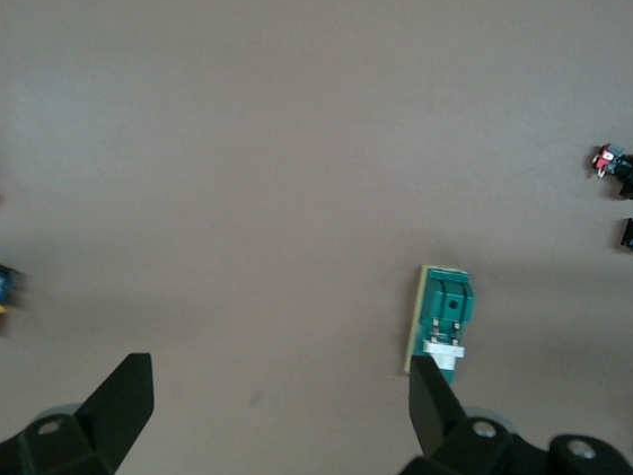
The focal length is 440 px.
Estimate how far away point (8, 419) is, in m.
0.47
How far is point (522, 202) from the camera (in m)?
0.48
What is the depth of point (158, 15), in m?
0.45
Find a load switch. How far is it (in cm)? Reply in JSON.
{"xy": [445, 318], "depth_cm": 43.5}
